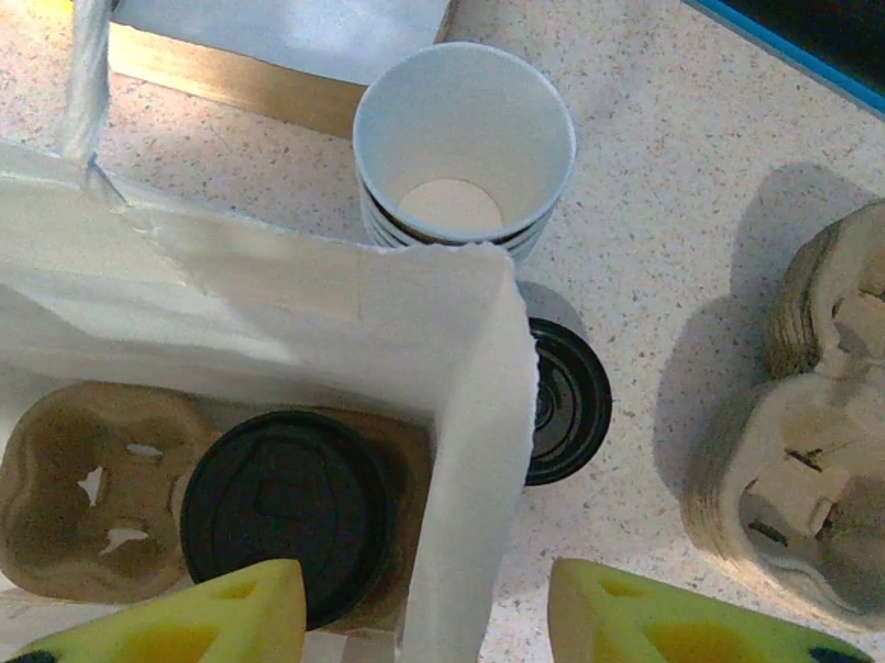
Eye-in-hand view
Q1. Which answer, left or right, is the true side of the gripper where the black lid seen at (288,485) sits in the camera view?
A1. left

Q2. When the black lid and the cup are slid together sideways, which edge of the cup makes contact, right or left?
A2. left

